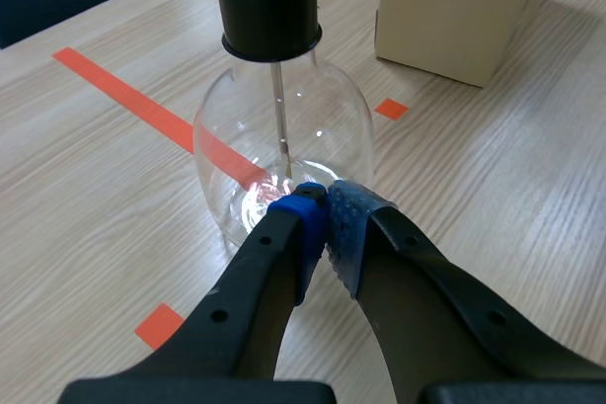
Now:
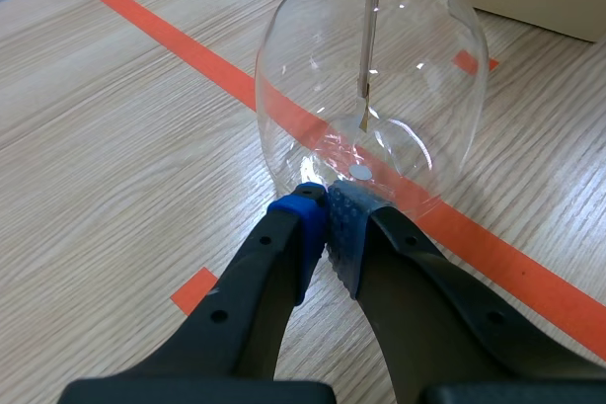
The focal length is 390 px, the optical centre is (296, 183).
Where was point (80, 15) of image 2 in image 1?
[42, 77]
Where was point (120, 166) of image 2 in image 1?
[86, 218]
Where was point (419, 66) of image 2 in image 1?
[316, 134]
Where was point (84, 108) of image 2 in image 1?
[50, 166]
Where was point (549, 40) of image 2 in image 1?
[448, 87]
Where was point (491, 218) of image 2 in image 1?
hidden
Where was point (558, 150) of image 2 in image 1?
[452, 181]
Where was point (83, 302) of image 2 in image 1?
[57, 342]
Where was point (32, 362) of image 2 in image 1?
[12, 399]
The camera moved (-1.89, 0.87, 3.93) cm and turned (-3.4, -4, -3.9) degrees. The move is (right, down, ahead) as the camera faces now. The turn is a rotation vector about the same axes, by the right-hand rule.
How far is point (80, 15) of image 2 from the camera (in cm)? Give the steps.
In image 1: (42, 77)
Lens distortion: small
Corrected for the turn = (42, 77) rotated by (3.4, 4, 3.9) degrees = (83, 41)
Shift in y = 41 - 15 = 26 px
Pixels from centre = 41 - 183 = -142 px
Depth = (focal length · move down - pixels from centre · move ahead) / shift = (390 · 0.87 - (-142) · 3.93) / 26 = (339.3 - (-558.06)) / 26 = 897.36 / 26 = 34.5 cm
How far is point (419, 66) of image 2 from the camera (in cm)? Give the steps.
In image 1: (316, 134)
Lens distortion: small
Corrected for the turn = (316, 134) rotated by (3.4, 4, 3.9) degrees = (348, 112)
Shift in x = 348 - 419 = -71 px
Pixels from centre = 348 - 296 = 52 px
Depth = (focal length · move right - pixels from centre · move ahead) / shift = (390 · (-1.89) - 52 · 3.93) / (-71) = (-737.1 - 204.36) / (-71) = -941.46 / (-71) = 13.3 cm
